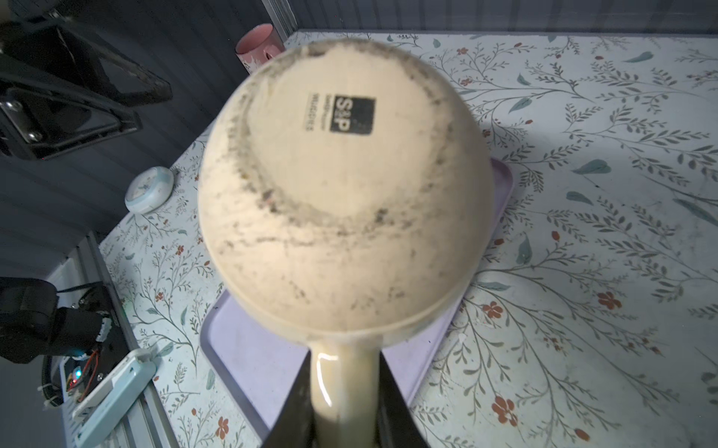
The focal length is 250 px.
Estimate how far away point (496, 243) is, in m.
0.27
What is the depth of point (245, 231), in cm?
5.6
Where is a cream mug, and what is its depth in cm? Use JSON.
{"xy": [347, 184], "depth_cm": 5.4}
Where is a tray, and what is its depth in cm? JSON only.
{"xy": [255, 361], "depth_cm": 30.3}
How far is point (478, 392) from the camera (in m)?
0.22
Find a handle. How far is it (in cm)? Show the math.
Position in the image: (337, 406)
Opposite edges: (311, 395), (377, 395)
Apparent size = 377 - 311 = 66 px
Actual size ≈ 1.8 cm
Depth = focal length · actual size / apparent size = 250 · 1.8 / 66 = 6.8 cm
